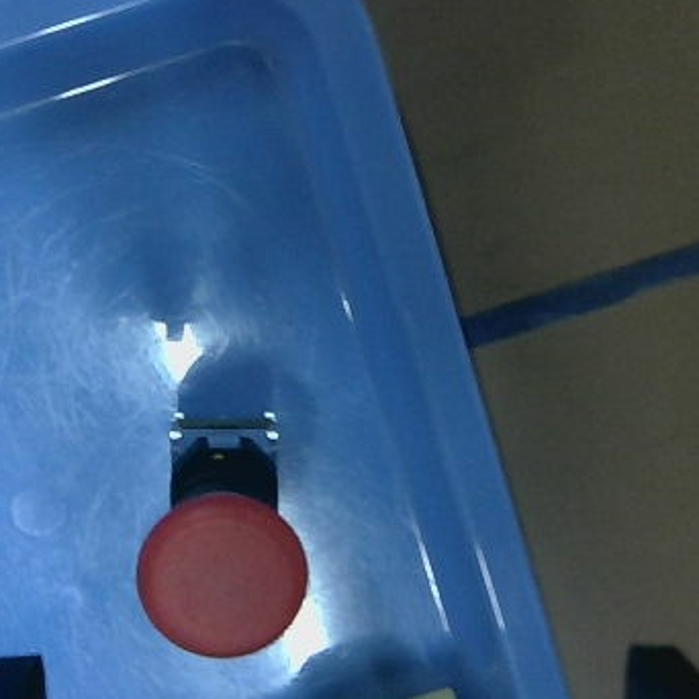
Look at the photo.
Operator: Is the red cap found on the right side of the jaws from the camera's view? Return a boolean.
Robot: false
Operator: What's the approach-axis offset to the red cap from the fingertips? Tell me briefly.
Robot: 2.0 inches forward.
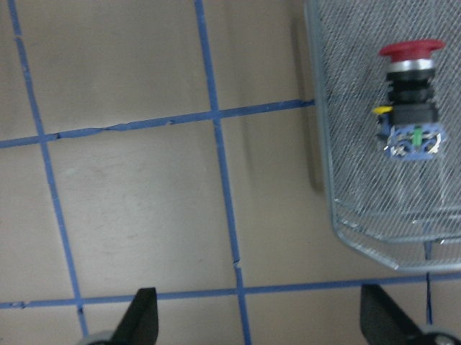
Operator: Is the red cap found on the right side of the jaws from the camera's view? Return a boolean.
Robot: true
Operator: What's the approach-axis offset to the red cap from the fingertips? Tell me briefly.
Robot: 4.6 inches forward.
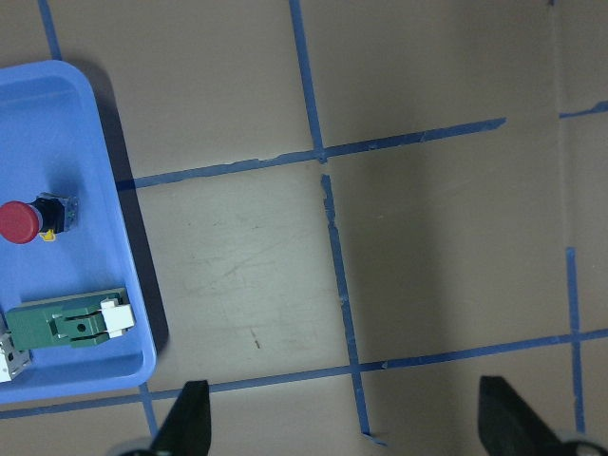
Operator: Is the red cap found on the right side of the jaws from the camera's view? Return a boolean.
Robot: false
Operator: What's the approach-axis offset to the red cap from the fingertips? Tell me briefly.
Robot: 9.0 inches forward.
